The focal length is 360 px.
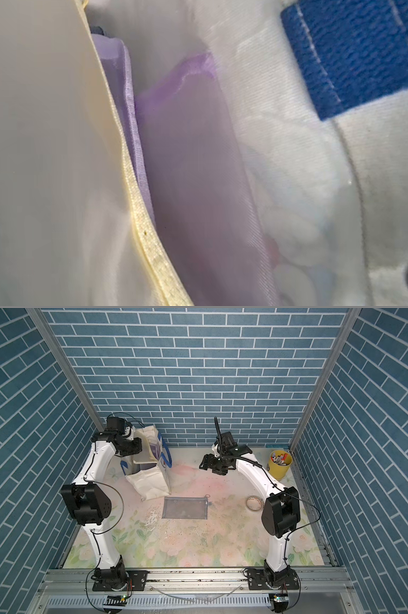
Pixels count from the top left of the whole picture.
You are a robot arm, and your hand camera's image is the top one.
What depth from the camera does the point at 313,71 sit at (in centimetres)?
13.5

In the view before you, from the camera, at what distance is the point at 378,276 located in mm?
143

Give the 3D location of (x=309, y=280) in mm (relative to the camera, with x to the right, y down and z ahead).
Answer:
(37, 44, 161)

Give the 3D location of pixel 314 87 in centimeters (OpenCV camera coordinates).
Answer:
(3.5, -2.1, 13.6)

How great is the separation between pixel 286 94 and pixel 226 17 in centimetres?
3.6

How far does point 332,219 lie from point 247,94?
0.170ft

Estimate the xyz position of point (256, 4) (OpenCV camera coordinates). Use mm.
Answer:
(18, -51, 138)

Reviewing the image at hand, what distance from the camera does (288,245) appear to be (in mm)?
167

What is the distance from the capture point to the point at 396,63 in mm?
122

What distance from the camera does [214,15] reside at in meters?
0.151

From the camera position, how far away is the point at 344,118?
5.35 inches

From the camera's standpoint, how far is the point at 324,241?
15.6 cm

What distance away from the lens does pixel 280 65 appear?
0.142 meters

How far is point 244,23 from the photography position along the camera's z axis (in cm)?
14.4
